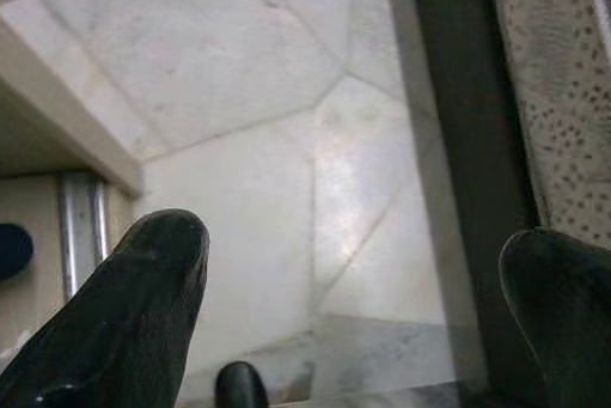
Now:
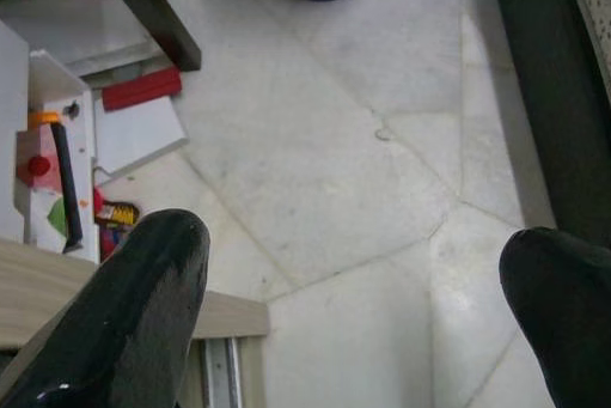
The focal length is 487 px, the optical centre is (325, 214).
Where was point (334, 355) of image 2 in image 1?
[212, 218]
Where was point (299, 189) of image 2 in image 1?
[179, 49]
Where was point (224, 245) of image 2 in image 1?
[91, 103]
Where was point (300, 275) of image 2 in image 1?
[178, 137]
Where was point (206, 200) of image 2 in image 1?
[71, 52]
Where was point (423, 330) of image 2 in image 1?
[305, 194]
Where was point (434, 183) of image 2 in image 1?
[322, 53]
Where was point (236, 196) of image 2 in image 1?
[107, 51]
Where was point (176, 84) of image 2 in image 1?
out of view
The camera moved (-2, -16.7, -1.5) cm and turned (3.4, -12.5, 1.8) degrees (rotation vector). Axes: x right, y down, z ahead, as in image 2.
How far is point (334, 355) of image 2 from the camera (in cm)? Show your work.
Match in image 1: (212, 218)
Lens distortion: small
Without the rotation = (212, 218) rotated by (-3.4, 12.5, -1.8) degrees = (321, 248)
Parallax in y = 248 − 355 = -107 px
Pixels from centre = 248 − 214 = 34 px
Depth = (focal length × move down − pixels from centre × move ahead) / parallax = (487 × (-16.7) − 34 × (-1.5)) / (-107) = (-8132.9 − (-51)) / (-107) = -8081.9 / (-107) = 75.5 cm
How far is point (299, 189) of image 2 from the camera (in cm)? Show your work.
Match in image 1: (179, 49)
Lens distortion: small
Without the rotation = (179, 49) rotated by (-3.4, 12.5, -1.8) degrees = (287, 89)
Parallax in y = 89 − 189 = -100 px
Pixels from centre = 89 − 214 = -125 px
Depth = (focal length × move down − pixels from centre × move ahead) / parallax = (487 × (-16.7) − (-125) × (-1.5)) / (-100) = (-8132.9 − 187.5) / (-100) = -8320.4 / (-100) = 83.2 cm
